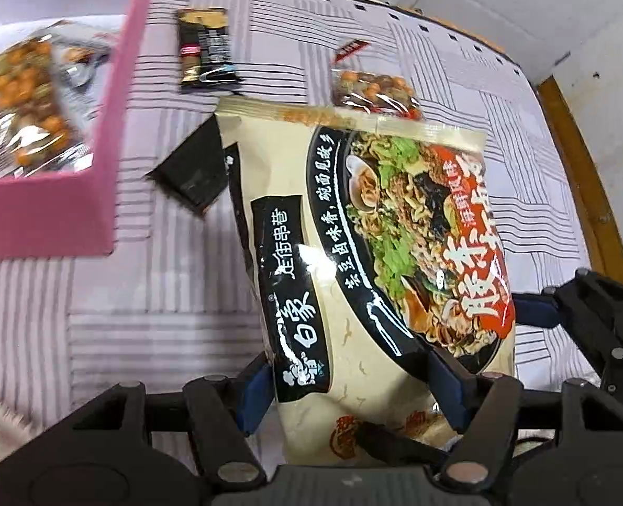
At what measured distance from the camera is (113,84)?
0.646 feet

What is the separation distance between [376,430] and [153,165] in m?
0.258

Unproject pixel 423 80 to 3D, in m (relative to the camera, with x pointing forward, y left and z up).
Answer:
(0.455, -0.139, 0.223)

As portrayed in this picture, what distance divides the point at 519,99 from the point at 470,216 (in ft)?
1.623

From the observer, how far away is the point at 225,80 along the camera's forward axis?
0.338 meters

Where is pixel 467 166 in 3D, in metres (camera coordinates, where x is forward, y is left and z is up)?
(0.192, -0.082, 0.047)

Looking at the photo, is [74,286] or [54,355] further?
[74,286]

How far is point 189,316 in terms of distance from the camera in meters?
0.262

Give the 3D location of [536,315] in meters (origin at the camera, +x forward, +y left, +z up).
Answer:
(0.188, -0.123, -0.034)

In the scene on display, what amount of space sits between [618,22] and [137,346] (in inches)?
79.77

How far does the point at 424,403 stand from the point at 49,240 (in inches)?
9.23

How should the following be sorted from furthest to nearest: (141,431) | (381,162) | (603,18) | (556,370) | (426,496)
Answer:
(603,18) → (556,370) → (381,162) → (141,431) → (426,496)

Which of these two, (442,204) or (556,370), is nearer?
(442,204)

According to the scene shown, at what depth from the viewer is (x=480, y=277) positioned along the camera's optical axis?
172mm

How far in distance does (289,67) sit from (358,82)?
0.246 ft

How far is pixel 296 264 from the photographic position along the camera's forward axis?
14.5 cm

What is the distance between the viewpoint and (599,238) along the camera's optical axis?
1325mm

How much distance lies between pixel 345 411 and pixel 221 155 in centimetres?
23.1

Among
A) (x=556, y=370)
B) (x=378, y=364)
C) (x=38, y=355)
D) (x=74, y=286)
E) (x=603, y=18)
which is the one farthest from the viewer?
(x=603, y=18)

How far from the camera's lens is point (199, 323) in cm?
26.2

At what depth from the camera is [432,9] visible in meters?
1.229

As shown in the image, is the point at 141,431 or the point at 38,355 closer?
the point at 141,431

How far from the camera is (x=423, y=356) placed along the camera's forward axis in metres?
0.150
